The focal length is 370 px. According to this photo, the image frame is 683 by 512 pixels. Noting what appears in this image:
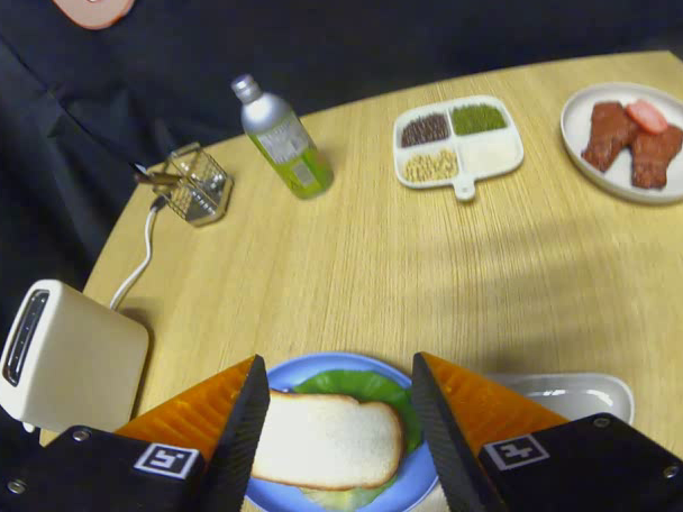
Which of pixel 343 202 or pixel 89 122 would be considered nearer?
pixel 343 202

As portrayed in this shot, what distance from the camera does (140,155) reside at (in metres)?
1.024

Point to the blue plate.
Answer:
[293,508]

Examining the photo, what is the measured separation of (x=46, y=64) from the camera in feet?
2.176

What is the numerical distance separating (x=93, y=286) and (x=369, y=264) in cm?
57.9

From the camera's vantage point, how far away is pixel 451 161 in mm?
430

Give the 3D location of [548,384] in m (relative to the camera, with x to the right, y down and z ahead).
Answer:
(0.172, 0.130, 0.258)

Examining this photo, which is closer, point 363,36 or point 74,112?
point 363,36

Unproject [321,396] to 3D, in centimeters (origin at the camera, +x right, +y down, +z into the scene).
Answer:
(-1.7, 14.7, 31.1)

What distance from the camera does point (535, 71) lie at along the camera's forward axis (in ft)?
1.575

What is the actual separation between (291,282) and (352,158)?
234mm

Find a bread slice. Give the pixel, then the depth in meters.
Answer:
[326,441], 0.279 meters

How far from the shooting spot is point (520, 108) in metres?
0.446

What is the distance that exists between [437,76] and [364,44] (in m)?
0.154

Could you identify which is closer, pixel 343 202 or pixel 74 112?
pixel 343 202

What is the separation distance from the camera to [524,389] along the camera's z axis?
26.7 cm

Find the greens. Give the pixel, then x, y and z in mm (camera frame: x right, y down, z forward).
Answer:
(362, 386), at (19, 137, 316)

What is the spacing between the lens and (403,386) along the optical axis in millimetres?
296

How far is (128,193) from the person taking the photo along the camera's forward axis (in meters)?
1.063

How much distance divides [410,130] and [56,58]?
1.005 metres
